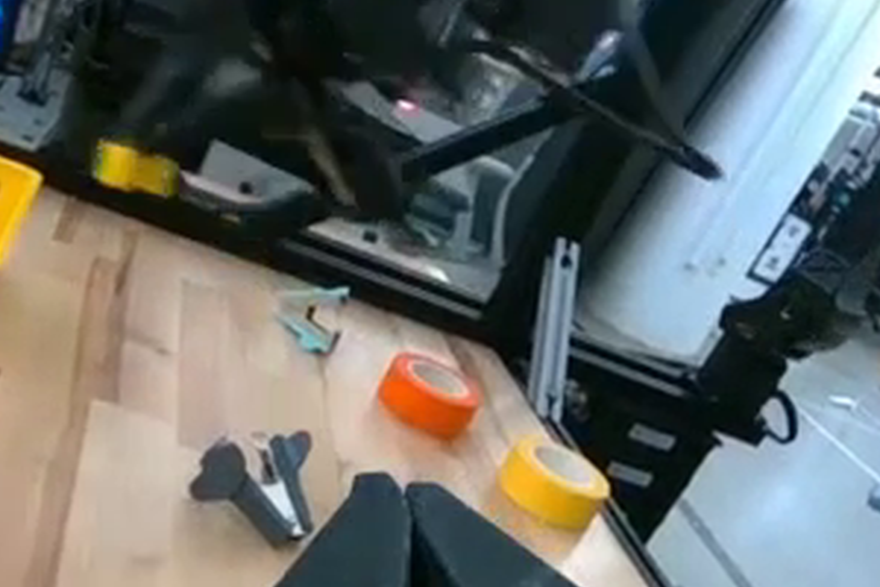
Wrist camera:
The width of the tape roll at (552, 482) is 6.0 centimeters.
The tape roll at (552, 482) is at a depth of 55.7 centimeters.
